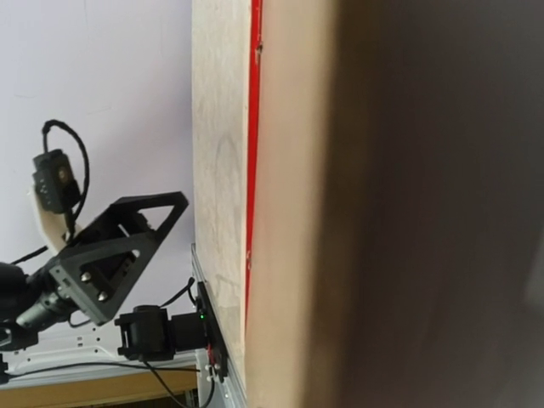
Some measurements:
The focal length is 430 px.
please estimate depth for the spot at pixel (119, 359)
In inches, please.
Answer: 24.9 in or so.
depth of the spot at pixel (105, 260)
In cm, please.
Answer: Depth: 36.9 cm.
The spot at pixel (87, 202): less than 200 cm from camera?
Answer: Yes
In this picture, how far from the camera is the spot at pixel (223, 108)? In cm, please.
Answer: It's roughly 50.4 cm from the lens.
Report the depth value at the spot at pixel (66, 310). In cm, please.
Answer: 39.6 cm from the camera.
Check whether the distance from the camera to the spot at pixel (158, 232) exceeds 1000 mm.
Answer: No
